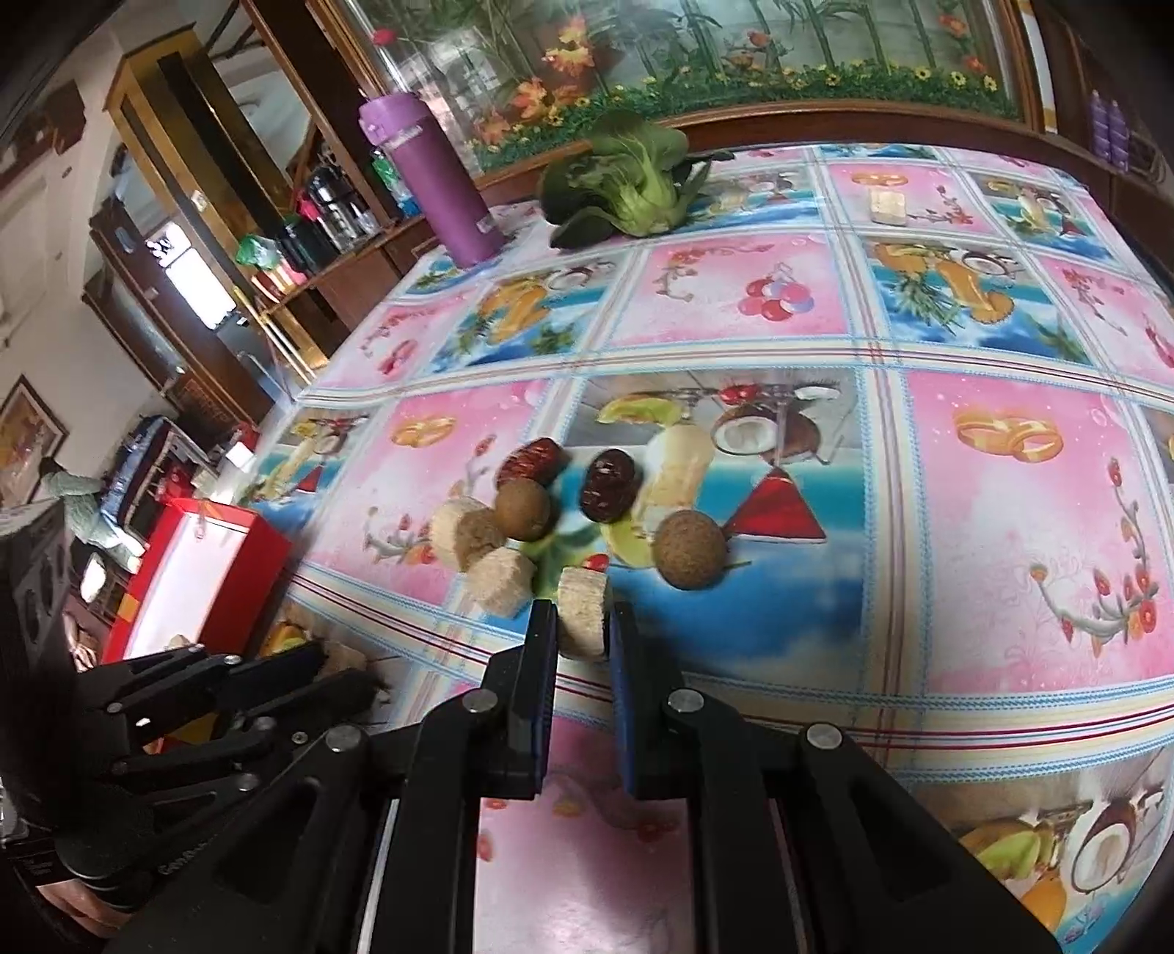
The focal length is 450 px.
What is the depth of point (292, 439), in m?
0.318
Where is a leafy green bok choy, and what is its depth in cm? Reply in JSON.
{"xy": [624, 188], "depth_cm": 26.8}
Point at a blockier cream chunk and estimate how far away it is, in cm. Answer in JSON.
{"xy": [464, 533], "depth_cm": 15.2}
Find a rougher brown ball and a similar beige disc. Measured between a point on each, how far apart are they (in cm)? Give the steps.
Rougher brown ball: pixel (690, 551), depth ≈ 12.2 cm
Similar beige disc: pixel (501, 580), depth ≈ 14.4 cm
Difference in the image plane ≈ 5.8 cm
Depth difference = 14.4 - 12.2 = 2.2 cm
Total distance = sqrt(difference in the image plane^2 + depth difference^2) = sqrt(5.8^2 + 2.2^2) = 6.2 cm
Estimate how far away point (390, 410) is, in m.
0.282
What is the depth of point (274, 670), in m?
0.139
